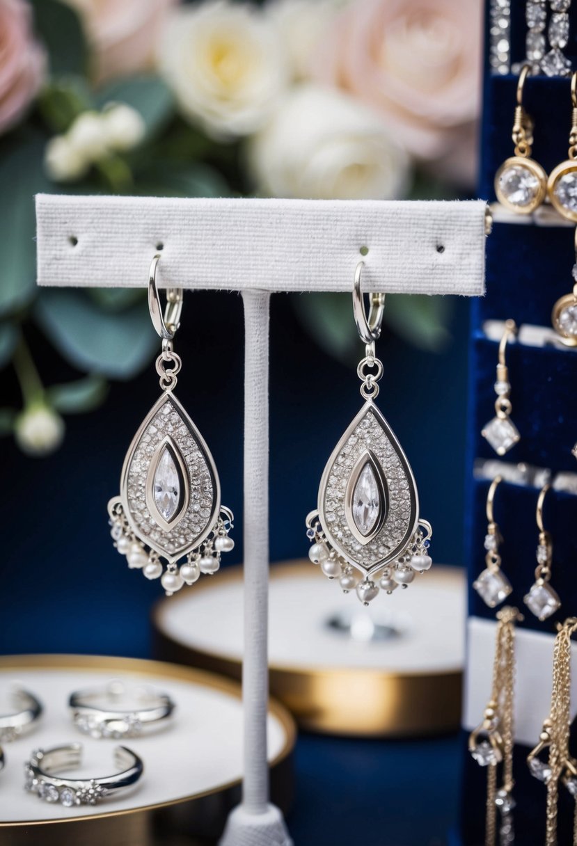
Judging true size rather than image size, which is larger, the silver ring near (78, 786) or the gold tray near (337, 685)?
The gold tray is physically larger.

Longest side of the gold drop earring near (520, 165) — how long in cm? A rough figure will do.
I'd say 3 cm.

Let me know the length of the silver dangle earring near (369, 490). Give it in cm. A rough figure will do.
I'd say 6 cm.

